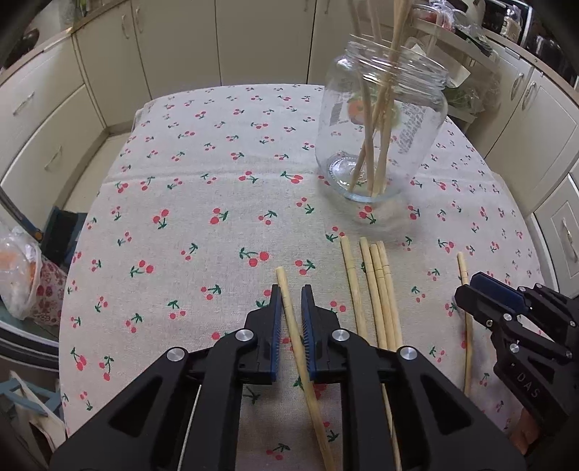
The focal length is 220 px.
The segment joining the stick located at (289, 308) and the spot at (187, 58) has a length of one hundred three centimetres.
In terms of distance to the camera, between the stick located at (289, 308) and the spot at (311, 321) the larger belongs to the stick located at (289, 308).
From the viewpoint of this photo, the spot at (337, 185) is seventeen centimetres away.
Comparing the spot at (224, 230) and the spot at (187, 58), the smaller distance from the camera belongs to the spot at (224, 230).
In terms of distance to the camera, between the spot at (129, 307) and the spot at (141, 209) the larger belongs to the spot at (141, 209).
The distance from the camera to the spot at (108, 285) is twelve centimetres.
